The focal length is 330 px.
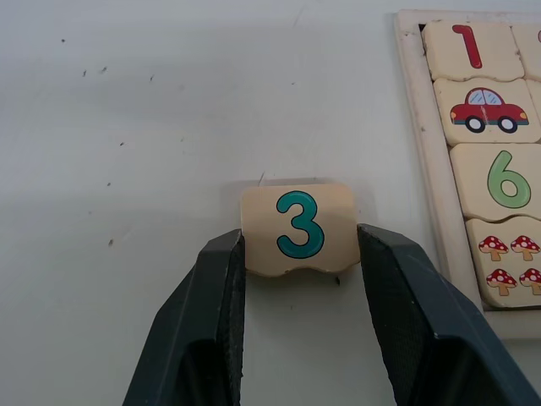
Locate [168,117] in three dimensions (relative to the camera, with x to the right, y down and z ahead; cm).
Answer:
(-3.6, -3.0, 11.8)

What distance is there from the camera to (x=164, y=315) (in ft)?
0.21

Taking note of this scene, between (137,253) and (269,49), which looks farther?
(269,49)

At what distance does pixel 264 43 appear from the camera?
131mm

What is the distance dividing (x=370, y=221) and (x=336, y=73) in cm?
5.9

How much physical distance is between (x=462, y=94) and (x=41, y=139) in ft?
0.50

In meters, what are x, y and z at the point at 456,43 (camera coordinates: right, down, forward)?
(0.073, -0.063, 0.129)

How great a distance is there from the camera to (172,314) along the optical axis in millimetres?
64

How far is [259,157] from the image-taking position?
0.12 metres

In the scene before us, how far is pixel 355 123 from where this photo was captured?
12.1cm

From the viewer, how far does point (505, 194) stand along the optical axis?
10.9 centimetres

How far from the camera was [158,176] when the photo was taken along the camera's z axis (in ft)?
0.37

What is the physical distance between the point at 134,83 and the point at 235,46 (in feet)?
0.13

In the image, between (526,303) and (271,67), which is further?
(271,67)

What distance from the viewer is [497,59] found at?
0.13 meters

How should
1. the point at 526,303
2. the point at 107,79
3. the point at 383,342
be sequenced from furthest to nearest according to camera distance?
the point at 107,79 → the point at 526,303 → the point at 383,342

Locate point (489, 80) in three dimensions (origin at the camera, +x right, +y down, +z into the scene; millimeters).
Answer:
(83, -46, 124)

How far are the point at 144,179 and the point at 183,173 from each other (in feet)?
0.04

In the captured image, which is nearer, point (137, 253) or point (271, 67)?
point (137, 253)

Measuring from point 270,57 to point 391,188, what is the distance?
68 millimetres

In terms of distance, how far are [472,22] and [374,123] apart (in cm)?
6.4

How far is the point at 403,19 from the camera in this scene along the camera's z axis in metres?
0.14

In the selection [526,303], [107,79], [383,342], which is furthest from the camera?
[107,79]
